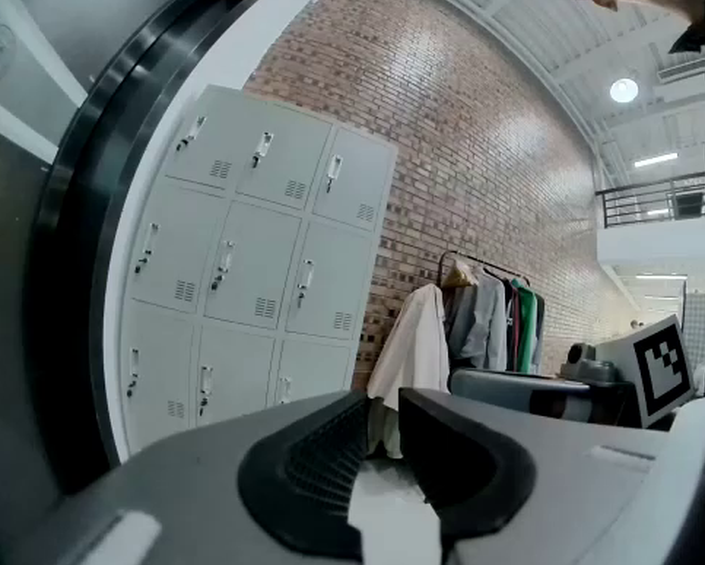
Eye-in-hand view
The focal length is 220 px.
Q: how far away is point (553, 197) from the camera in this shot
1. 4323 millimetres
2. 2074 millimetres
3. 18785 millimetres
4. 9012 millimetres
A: 2
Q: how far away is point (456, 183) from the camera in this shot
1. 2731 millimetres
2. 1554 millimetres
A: 2
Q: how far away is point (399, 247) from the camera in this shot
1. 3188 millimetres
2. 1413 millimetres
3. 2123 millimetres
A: 2
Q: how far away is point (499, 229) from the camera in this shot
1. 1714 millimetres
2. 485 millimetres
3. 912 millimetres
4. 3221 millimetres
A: 1
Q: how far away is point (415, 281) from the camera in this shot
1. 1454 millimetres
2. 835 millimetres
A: 1
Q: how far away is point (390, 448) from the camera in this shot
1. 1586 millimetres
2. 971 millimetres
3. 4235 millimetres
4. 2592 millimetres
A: 2
